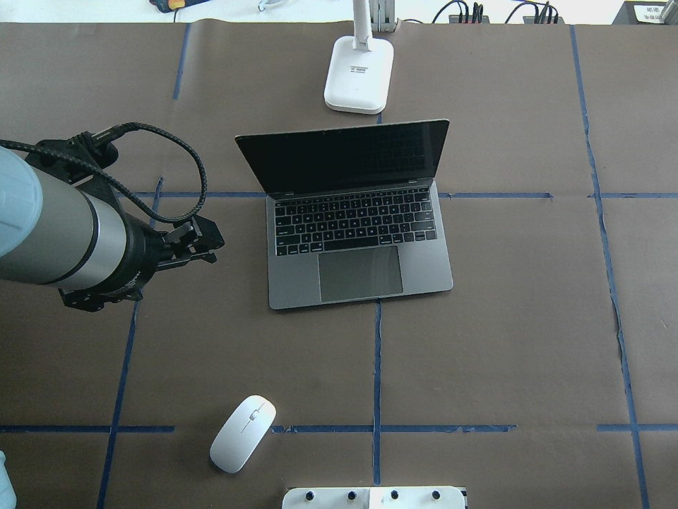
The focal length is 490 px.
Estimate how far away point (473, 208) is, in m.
0.891
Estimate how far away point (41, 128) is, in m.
0.939
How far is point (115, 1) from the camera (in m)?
1.200
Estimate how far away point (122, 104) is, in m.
0.969
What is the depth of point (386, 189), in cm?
89.2
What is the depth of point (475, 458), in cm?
74.1
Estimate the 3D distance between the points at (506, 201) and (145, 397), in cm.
68.3
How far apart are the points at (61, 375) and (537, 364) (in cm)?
75.6
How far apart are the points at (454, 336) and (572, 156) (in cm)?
41.8
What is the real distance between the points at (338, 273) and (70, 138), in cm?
47.4
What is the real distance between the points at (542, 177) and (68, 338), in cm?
85.4
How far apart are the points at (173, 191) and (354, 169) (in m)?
0.331
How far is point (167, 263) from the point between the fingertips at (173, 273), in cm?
8.8
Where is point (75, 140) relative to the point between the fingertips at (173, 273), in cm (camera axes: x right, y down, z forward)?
-1.7, -11.8, -15.0
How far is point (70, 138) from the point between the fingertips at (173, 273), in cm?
19.5
